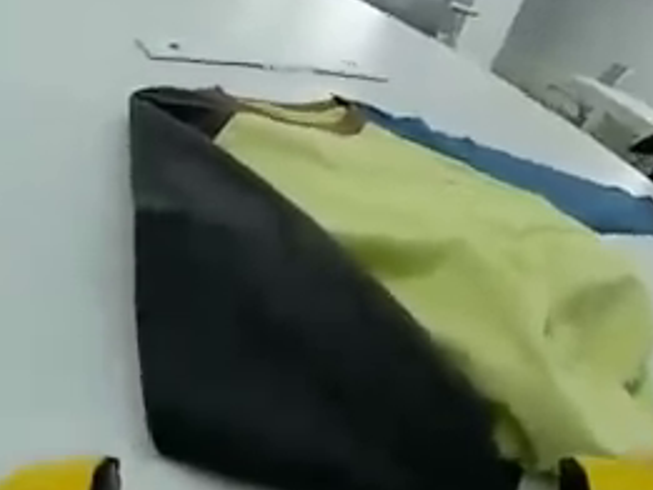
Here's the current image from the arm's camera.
camera to point [256, 263] longer than camera to point [476, 443]? Answer yes or no.
yes
What distance is point [481, 306] from the camera at?
approximately 21.9 centimetres
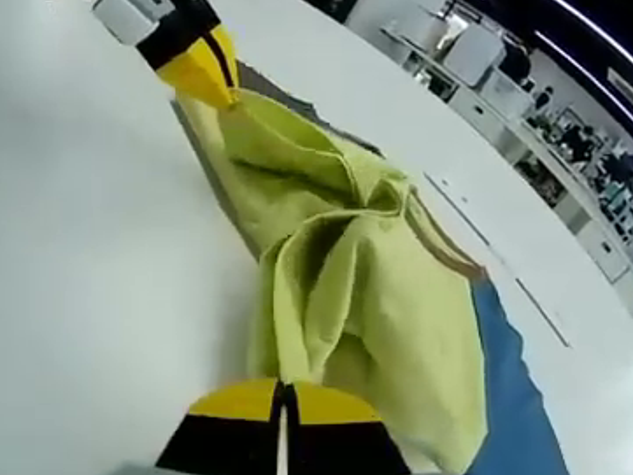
camera to point [13, 132] longer than camera to point [337, 412]? Answer yes or no.
yes
What distance is point [334, 323] from the camera at?
approximately 16.0 centimetres
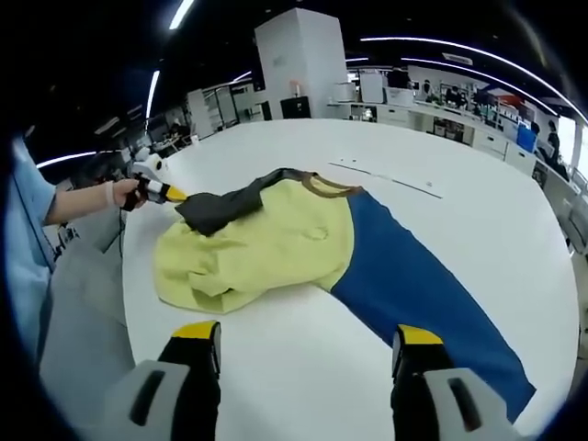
camera to point [145, 189] longer than camera to point [257, 334]? Answer yes or no.
yes
What distance is point [227, 346] from the camera at?
approximately 17.2 centimetres
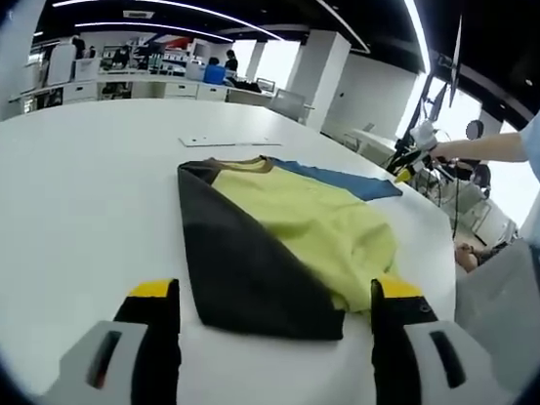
camera to point [394, 76] longer than camera to point [367, 175]? Answer yes or no.
yes
What distance is point [126, 205] from the camera at?
approximately 20.9 centimetres
